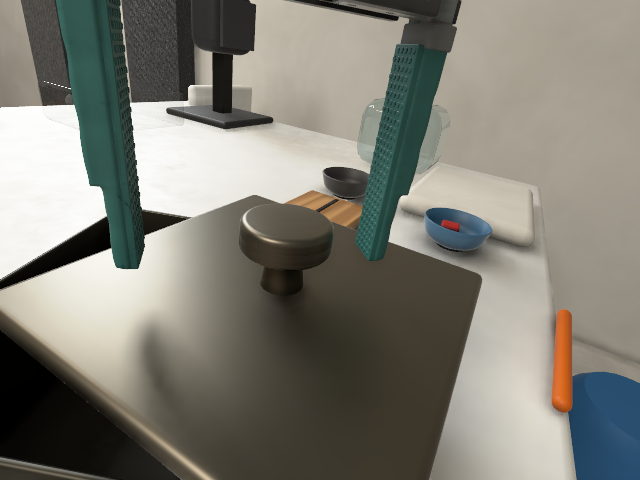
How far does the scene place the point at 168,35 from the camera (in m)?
1.95

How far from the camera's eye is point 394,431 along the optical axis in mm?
146

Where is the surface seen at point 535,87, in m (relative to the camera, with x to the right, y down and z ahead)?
(0.827, -0.585, 1.355)

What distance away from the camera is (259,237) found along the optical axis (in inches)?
7.39

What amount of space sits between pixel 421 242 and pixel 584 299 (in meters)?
1.37

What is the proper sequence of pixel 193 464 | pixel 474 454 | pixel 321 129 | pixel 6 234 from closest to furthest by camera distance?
pixel 193 464 < pixel 474 454 < pixel 6 234 < pixel 321 129

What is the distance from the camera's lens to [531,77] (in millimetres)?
1350

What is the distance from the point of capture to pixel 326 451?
0.14m

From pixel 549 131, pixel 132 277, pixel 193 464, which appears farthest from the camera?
pixel 549 131

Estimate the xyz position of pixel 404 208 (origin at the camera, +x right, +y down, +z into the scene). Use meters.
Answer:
(0.168, -0.063, 0.703)

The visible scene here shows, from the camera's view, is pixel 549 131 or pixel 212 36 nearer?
pixel 212 36

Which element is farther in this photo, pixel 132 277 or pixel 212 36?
pixel 212 36

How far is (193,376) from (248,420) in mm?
33

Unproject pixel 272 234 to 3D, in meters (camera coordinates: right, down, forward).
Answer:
(-0.025, -0.003, 0.189)

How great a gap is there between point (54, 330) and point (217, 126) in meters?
1.10

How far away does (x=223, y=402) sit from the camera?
14.7 centimetres

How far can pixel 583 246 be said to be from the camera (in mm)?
1462

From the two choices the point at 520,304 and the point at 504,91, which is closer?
the point at 520,304

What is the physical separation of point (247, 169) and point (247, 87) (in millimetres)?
1104

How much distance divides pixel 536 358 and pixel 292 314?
1.041 feet

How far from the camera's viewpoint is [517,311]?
45.5cm

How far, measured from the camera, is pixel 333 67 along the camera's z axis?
1.70 m

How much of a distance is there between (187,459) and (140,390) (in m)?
0.04
